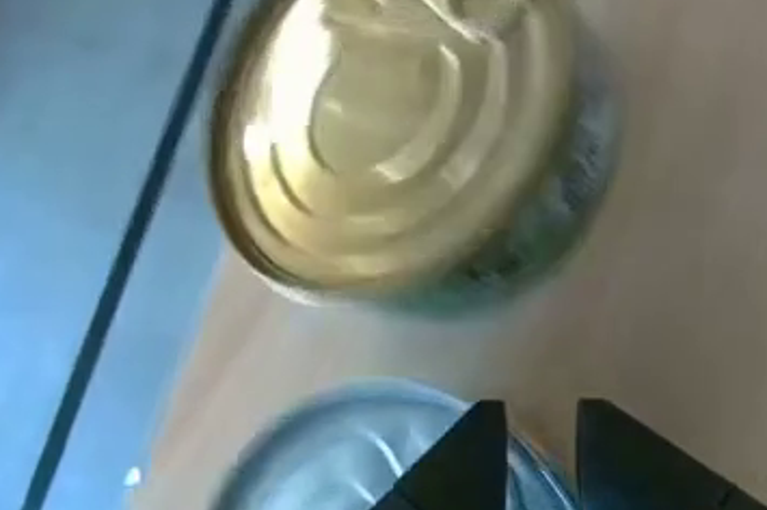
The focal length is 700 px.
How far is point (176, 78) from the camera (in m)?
1.65
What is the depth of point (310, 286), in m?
0.13
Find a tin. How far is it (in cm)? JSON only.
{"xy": [415, 124], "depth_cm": 12.9}
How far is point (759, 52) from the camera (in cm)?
13.5
